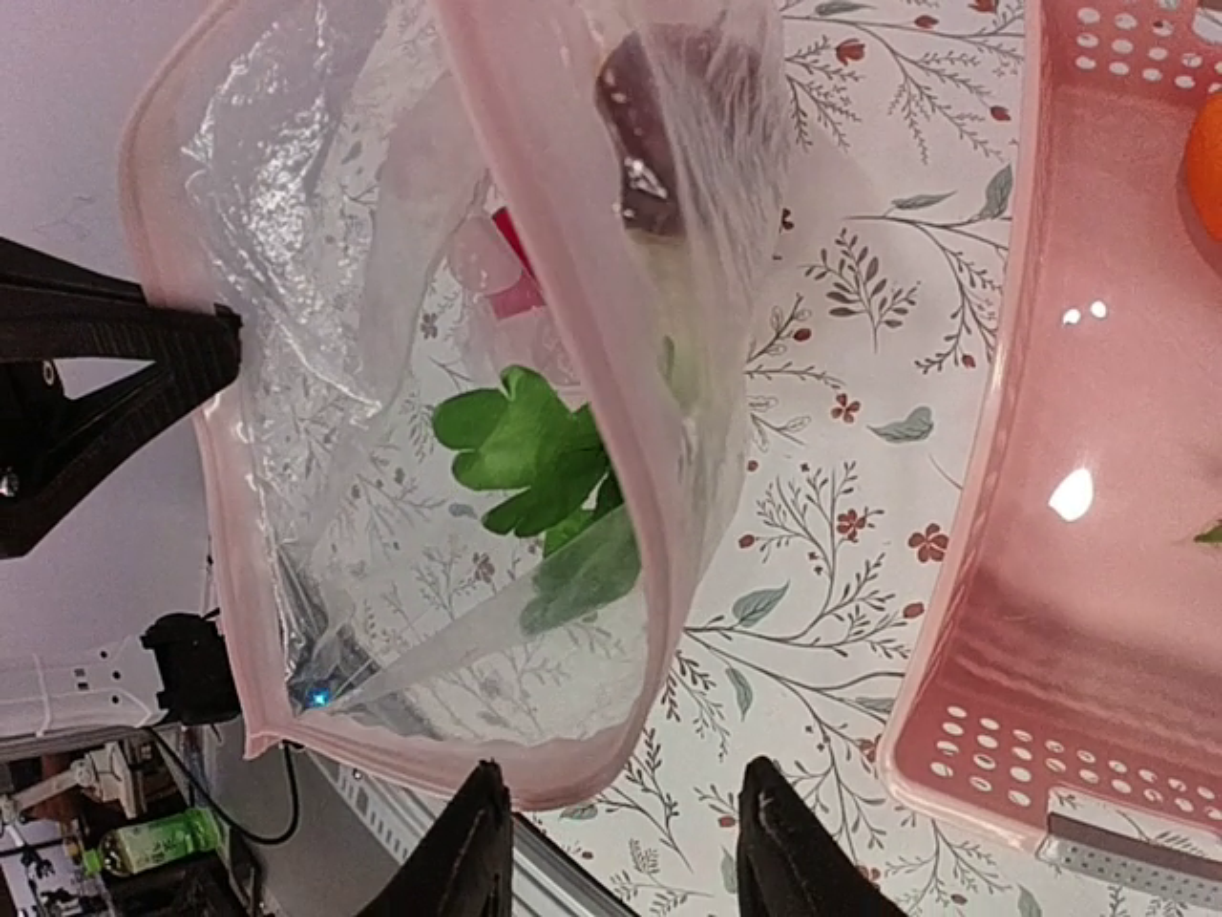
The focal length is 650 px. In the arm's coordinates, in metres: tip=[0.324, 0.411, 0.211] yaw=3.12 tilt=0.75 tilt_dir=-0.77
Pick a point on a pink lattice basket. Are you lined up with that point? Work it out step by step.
Pink lattice basket: at (1066, 673)
Where the gripper would land if lowered vertically: (883, 587)
Gap right in the image ≈ 0.083 m
Gap up in the image ≈ -0.035 m
Image right, in the arm's axes = (cos(yaw), sin(yaw)) = (cos(3.12), sin(3.12)) = (-1.000, 0.022)
Image up, in the arm's axes = (-sin(yaw), cos(yaw)) = (-0.022, -1.000)
Move = gap right × image right + gap up × image up = 0.083 × (-1.000, 0.022) + (-0.035) × (-0.022, -1.000) = (-0.082, 0.037) m
Goal = tip + move = (0.324, 0.411) + (-0.082, 0.037) = (0.242, 0.448) m
Length of the move = √((-0.082)² + 0.037²) = 0.090 m
Lined up (within 0.02 m)? 0.090 ≥ 0.02, so no
